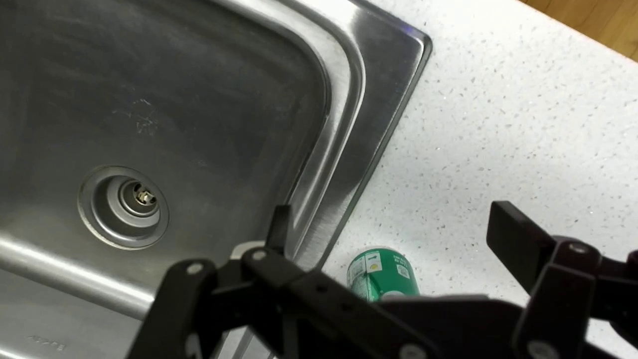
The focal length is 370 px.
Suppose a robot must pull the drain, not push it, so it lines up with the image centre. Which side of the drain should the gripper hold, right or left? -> right
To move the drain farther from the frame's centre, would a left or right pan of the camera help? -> right
